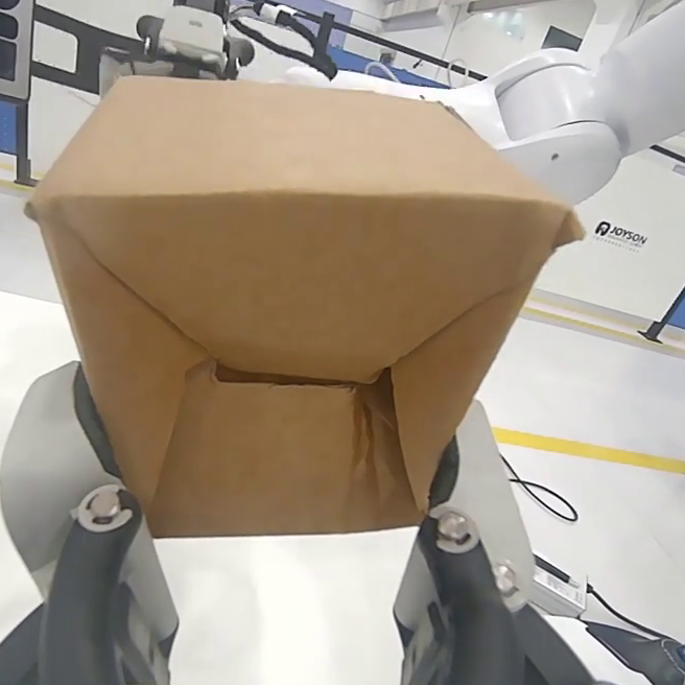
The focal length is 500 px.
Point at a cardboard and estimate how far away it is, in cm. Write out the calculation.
Location: (293, 280)
Opposite edges: (65, 303), (511, 321)
Span in pixels = √((511 − 65)² + (321 − 303)²) = 446 px
Actual span ≈ 7.5 cm
Distance from the camera = focal length × actual span / span in pixels = 500 × 7.5 / 446 = 8.4 cm
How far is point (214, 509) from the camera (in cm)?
10.9
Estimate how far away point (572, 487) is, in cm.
170.6
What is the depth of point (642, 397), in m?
2.508
